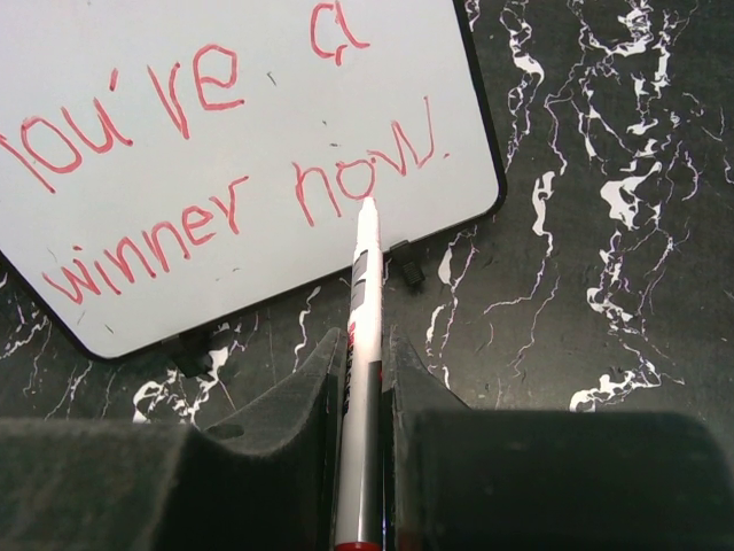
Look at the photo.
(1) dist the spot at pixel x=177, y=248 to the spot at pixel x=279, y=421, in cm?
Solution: 24.9 centimeters.
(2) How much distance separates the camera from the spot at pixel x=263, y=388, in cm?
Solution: 33.6 centimeters.
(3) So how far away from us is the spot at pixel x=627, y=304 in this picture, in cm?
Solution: 30.6 centimeters.
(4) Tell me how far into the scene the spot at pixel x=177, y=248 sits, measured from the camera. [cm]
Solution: 30.5 centimeters.
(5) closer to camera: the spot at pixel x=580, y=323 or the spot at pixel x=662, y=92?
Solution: The spot at pixel x=580, y=323.
